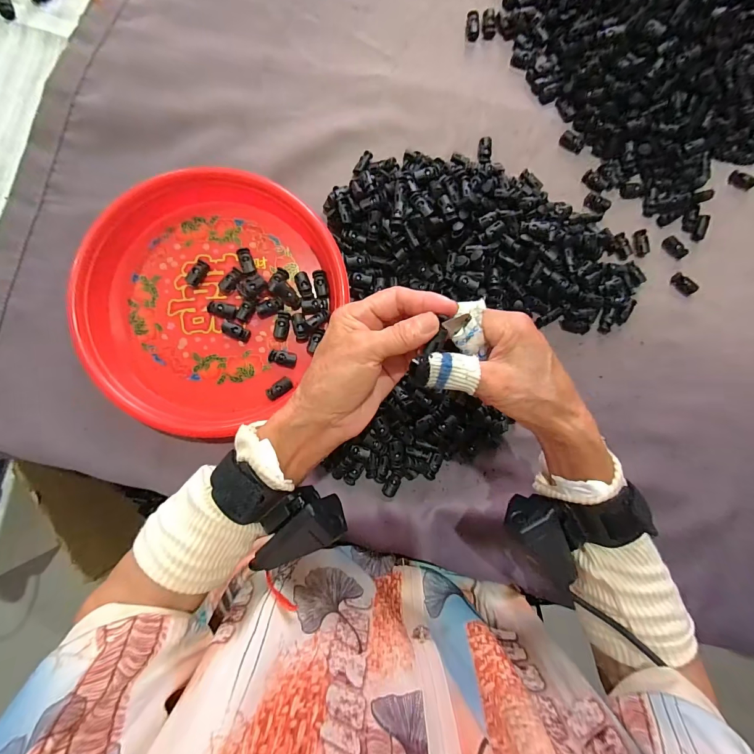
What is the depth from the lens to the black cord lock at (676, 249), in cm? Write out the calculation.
Edges: (665, 238), (684, 257)
Real size parallel to the image plane ≈ 3.0 cm
Size in the image = √((684 − 665)² + (257 − 238)²) = 27 px
Focal length ≈ 360 px
Distance from the camera = focal length × real size / size in the image = 360 × 3.0 / 27 = 40.0 cm
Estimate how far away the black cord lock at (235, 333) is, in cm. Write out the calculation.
Edges: (221, 325), (250, 337)
Real size parallel to the image plane ≈ 3.2 cm
Size in the image = √((250 − 221)² + (337 − 325)²) = 31 px
Distance from the camera = focal length × real size / size in the image = 360 × 3.2 / 31 = 37.2 cm
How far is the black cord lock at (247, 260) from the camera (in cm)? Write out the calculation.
Edges: (241, 248), (250, 274)
Real size parallel to the image plane ≈ 2.9 cm
Size in the image = √((250 − 241)² + (274 − 248)²) = 28 px
Distance from the camera = focal length × real size / size in the image = 360 × 2.9 / 28 = 37.3 cm
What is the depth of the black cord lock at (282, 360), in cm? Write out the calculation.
Edges: (268, 354), (296, 362)
Real size parallel to the image plane ≈ 3.0 cm
Size in the image = √((296 − 268)² + (362 − 354)²) = 29 px
Distance from the camera = focal length × real size / size in the image = 360 × 3.0 / 29 = 37.2 cm
